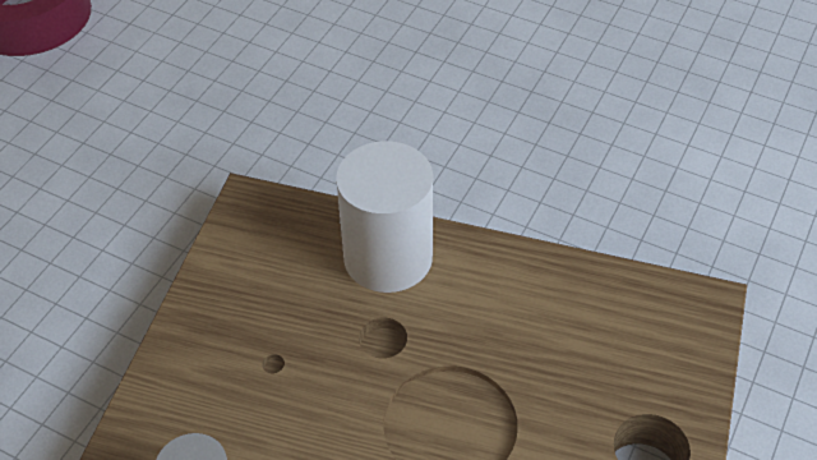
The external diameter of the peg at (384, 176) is 3.0 cm.
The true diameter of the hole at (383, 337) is 1.6 cm.
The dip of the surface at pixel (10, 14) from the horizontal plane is 1°.
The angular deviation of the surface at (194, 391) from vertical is 90°.
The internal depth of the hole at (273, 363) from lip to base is 0.3 cm.
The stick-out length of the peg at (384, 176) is 4.1 cm.
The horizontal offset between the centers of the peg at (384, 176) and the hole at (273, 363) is 5.5 cm.
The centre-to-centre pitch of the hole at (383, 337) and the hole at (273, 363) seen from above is 3.6 cm.
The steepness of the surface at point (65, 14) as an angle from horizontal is 90°.
